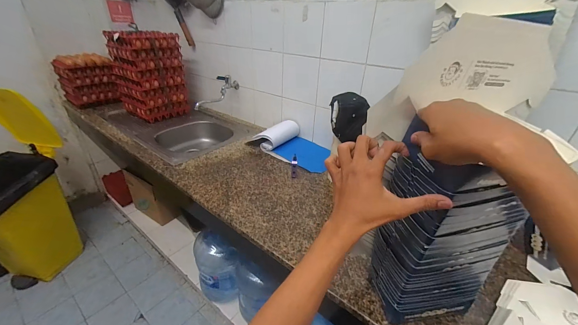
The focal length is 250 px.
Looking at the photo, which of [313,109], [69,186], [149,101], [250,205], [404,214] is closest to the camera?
[404,214]

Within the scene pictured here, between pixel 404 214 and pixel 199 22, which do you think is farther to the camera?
pixel 199 22

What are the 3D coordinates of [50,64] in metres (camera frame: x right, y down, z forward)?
(-1.383, -0.568, 1.426)

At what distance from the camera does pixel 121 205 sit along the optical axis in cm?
182.5

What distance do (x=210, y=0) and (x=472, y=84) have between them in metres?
1.283

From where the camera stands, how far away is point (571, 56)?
0.614 m

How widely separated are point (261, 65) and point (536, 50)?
1054 millimetres

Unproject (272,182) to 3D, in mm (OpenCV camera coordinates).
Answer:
(-60, 74, 920)

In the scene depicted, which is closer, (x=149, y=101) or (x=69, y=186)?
(x=149, y=101)

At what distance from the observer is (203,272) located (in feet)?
4.350

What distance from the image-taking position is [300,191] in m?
0.885

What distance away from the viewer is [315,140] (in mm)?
1165

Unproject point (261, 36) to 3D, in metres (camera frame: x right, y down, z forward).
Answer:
(-0.130, -0.591, 1.159)

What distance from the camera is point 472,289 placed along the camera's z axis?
1.638 ft

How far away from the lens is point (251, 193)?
859 millimetres

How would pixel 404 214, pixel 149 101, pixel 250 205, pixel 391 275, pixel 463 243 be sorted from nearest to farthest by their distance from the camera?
pixel 404 214 → pixel 463 243 → pixel 391 275 → pixel 250 205 → pixel 149 101

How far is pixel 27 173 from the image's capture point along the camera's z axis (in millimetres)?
1253

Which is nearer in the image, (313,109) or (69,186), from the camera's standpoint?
(313,109)

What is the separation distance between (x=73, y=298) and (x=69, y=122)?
104.8 centimetres

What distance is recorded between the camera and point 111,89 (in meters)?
1.502

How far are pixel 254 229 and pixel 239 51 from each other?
3.191 feet

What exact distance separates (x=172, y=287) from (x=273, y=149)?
39.74 inches

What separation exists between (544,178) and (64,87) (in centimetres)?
195.5
